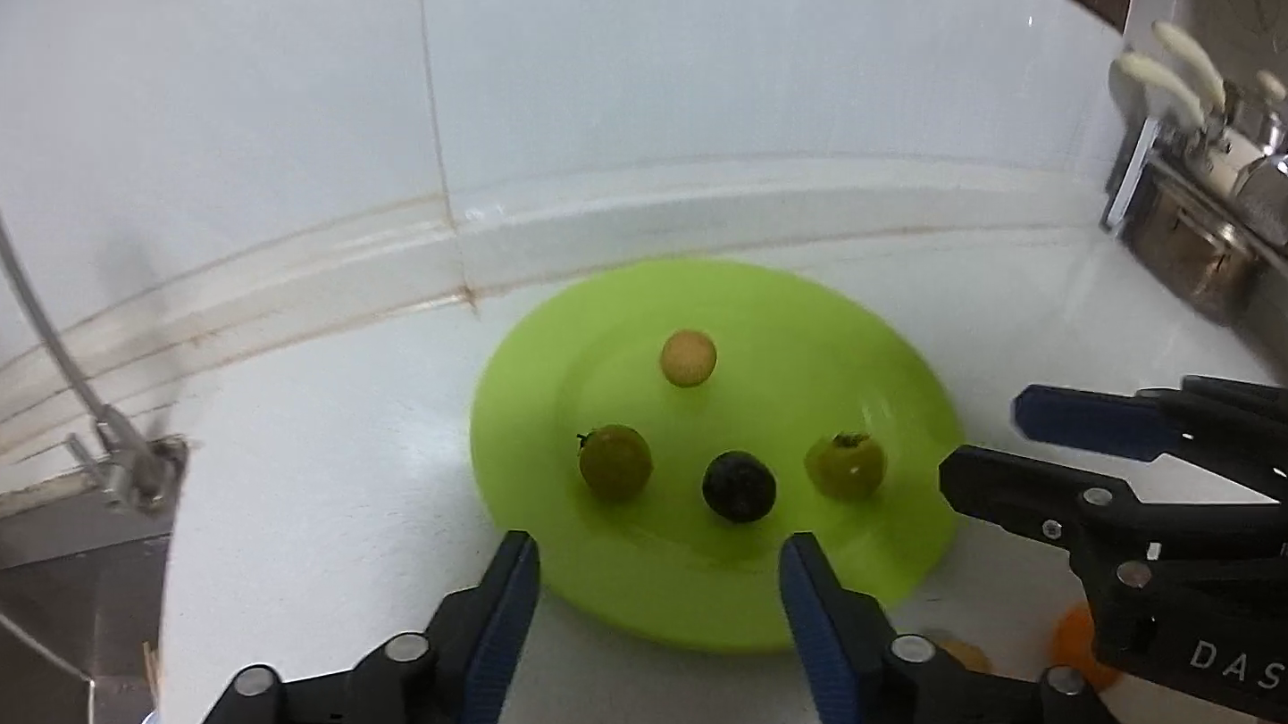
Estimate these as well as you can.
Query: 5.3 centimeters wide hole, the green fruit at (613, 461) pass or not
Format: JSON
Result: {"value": true}
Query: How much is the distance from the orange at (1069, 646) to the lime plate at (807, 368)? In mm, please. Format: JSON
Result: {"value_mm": 184}
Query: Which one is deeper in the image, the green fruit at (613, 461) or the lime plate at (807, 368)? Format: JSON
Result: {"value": "lime plate"}
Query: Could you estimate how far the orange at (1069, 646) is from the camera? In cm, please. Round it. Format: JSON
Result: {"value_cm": 15}
